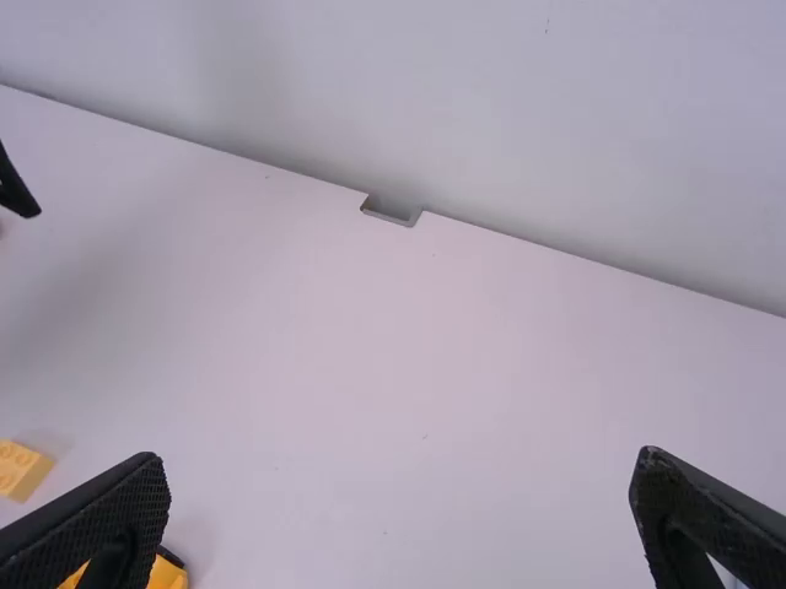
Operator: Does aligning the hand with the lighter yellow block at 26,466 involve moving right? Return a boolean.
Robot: false
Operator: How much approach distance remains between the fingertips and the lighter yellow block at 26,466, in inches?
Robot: 7.2 inches
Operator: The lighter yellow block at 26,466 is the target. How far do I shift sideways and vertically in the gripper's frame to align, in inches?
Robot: left 10.4 inches, down 7.2 inches
